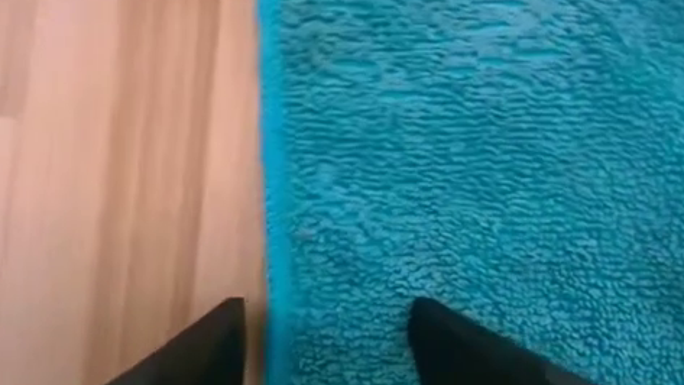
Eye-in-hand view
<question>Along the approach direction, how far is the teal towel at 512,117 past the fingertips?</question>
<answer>~2 cm</answer>
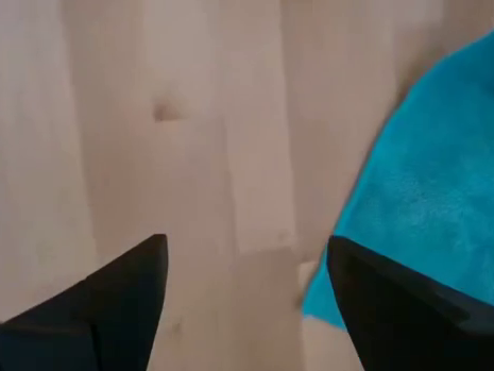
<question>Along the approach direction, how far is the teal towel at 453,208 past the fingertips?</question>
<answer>~17 cm</answer>
